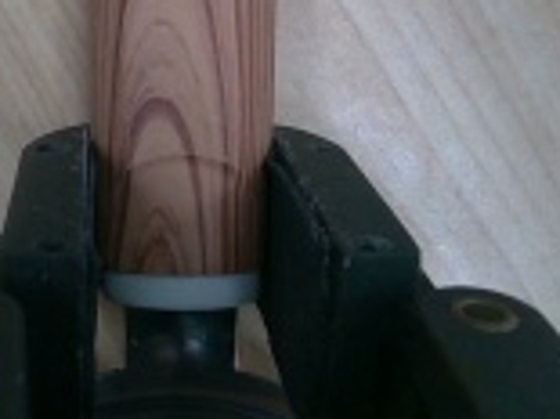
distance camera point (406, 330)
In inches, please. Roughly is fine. 3 in.
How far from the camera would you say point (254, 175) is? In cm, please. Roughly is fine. 9 cm.
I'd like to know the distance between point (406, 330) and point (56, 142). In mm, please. I'd say 45 mm.
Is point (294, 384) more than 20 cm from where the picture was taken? no
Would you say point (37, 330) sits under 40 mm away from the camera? no
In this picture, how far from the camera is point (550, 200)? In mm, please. Approximately 120 mm.
